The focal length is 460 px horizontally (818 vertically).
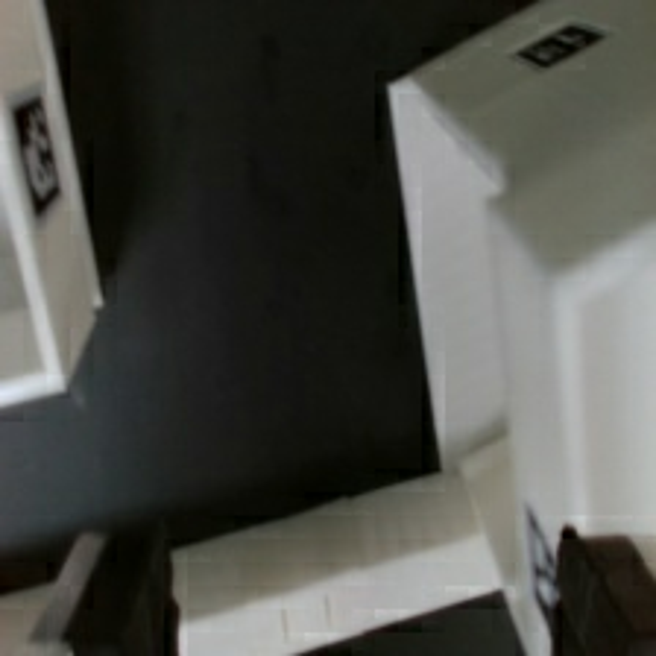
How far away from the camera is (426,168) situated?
20.2 cm

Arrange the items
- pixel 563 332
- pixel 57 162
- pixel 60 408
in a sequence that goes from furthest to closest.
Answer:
1. pixel 60 408
2. pixel 57 162
3. pixel 563 332

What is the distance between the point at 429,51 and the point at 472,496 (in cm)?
12.0

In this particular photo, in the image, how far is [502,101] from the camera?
141 millimetres

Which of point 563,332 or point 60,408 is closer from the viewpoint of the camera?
point 563,332

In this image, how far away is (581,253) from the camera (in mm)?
89

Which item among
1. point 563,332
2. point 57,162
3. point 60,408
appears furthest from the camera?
point 60,408

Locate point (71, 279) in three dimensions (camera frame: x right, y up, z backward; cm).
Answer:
(-10.2, 0.9, -18.1)

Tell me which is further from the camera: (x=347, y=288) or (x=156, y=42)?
(x=347, y=288)

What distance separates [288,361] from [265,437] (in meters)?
0.03

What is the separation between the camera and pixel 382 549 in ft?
0.70

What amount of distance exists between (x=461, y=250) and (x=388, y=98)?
0.05 m

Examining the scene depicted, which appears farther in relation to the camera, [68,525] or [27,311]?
[68,525]

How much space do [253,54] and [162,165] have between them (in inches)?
1.77

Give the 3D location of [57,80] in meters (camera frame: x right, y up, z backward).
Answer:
(-0.105, 0.052, -0.176)

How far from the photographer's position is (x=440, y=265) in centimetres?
21.3

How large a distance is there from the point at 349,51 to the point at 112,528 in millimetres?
167

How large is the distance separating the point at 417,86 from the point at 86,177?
5.22 inches

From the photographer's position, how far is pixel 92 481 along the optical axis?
21.6 cm

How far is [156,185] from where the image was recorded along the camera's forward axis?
0.19 meters

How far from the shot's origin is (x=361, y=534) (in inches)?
8.69

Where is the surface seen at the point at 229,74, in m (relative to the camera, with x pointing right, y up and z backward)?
(-0.041, 0.055, -0.184)

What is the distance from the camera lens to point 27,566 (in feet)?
0.73
